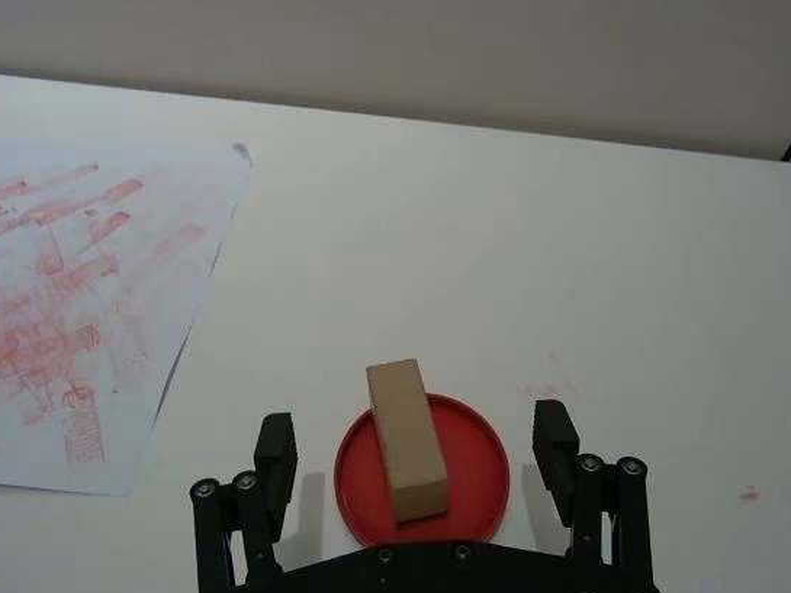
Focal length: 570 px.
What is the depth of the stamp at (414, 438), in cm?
19.0
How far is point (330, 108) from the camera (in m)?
0.370
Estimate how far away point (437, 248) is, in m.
0.291
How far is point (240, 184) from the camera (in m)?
0.316
